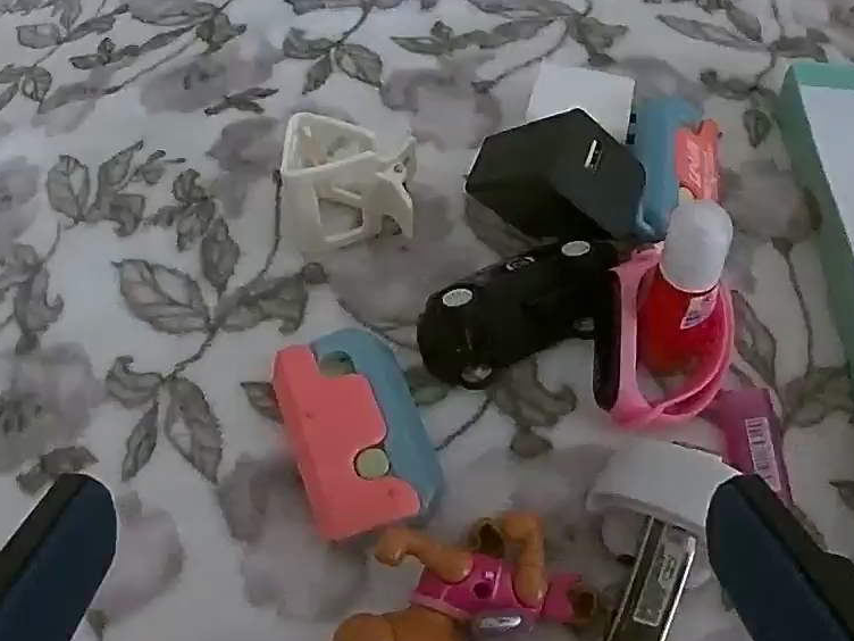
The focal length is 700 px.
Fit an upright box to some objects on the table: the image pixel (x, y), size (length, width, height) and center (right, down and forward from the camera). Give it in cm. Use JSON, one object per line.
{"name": "white plastic cube frame", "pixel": [340, 188], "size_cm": [5.7, 3.4, 4.8], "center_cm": [-3.3, -5.1, 26.4]}

